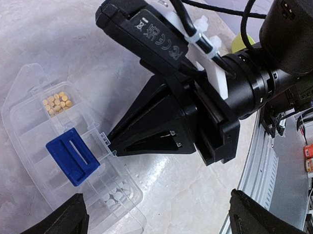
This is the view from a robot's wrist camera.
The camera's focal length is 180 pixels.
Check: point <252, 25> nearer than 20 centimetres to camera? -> nope
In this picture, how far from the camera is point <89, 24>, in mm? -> The camera is 199 millimetres from point <89, 24>.
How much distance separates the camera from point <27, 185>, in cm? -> It's about 11.5 centimetres away.
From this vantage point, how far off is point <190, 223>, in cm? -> Roughly 18.6 centimetres from the viewpoint.
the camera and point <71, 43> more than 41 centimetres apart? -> nope
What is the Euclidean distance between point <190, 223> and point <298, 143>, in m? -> Around 0.595 metres.
